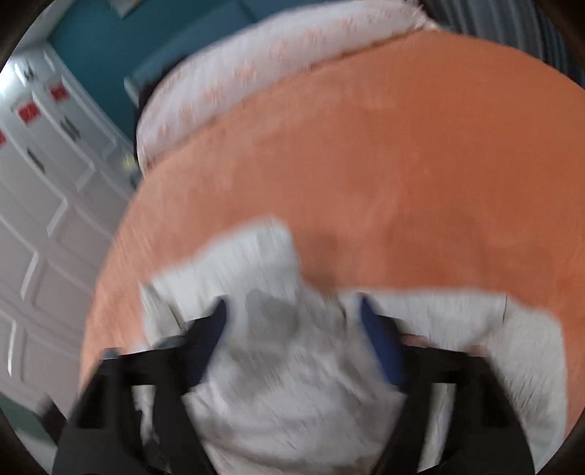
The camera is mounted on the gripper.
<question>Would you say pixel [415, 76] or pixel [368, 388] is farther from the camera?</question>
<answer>pixel [415, 76]</answer>
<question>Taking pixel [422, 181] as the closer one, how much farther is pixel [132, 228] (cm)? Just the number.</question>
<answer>35.7</answer>
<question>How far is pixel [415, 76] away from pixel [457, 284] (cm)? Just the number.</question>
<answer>47.4</answer>
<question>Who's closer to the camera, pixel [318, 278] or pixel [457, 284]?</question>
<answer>pixel [457, 284]</answer>
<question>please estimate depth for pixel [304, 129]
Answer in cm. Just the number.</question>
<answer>38.1</answer>
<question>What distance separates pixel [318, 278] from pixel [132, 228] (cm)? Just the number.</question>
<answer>62.7</answer>
